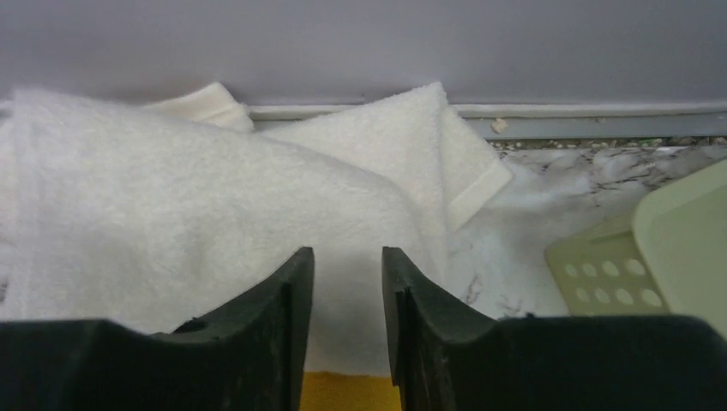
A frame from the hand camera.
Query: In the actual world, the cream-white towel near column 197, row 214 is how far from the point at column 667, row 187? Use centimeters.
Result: Around 21.5 cm.
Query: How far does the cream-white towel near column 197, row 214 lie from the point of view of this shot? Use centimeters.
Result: 17.4 cm, roughly.
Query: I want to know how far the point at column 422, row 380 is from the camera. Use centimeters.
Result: I'd estimate 6.9 cm.
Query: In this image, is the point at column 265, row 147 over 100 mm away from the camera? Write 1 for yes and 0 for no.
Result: 1
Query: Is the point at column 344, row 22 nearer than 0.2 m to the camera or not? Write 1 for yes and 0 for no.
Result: 1
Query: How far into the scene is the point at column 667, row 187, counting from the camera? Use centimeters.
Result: 16.6 cm from the camera.
